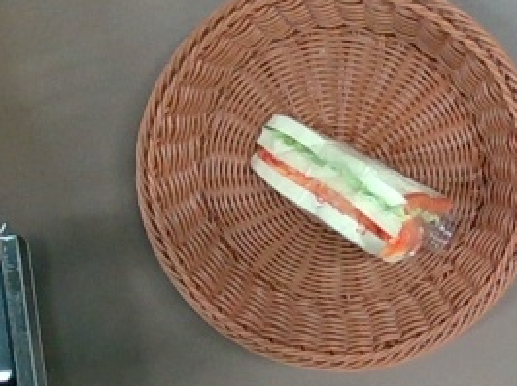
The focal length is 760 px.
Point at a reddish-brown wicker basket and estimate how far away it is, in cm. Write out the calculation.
Position in the image: (364, 55)
Endpoints: (200, 29), (484, 313)
Size in pixels = √((484 - 200)² + (313 - 29)²) = 402 px
Actual size ≈ 29.0 cm
Distance from the camera = focal length · actual size / size in pixels = 760 · 29.0 / 402 = 54.8 cm
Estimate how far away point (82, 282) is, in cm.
62.6
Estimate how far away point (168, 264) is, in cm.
56.3
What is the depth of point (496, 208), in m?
0.570
